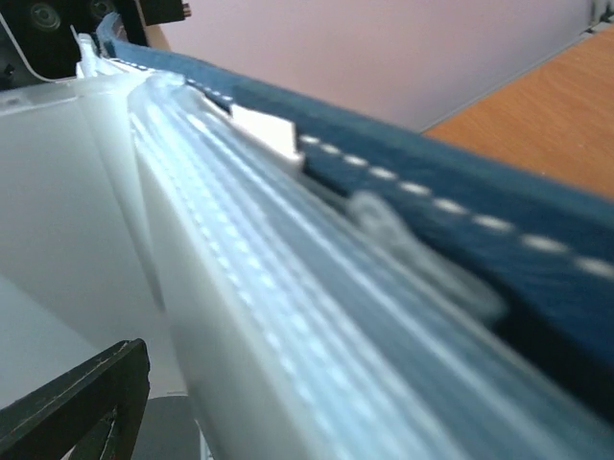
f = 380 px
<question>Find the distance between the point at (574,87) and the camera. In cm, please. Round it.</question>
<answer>56 centimeters</answer>
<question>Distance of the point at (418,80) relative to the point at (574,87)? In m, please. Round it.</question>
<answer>0.23 meters</answer>
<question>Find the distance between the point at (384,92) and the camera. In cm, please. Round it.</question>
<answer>67 centimeters</answer>
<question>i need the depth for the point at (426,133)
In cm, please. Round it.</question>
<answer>66 centimeters</answer>
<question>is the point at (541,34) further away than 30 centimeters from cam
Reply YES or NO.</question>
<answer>YES</answer>
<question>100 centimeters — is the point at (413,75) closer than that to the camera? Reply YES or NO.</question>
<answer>YES</answer>
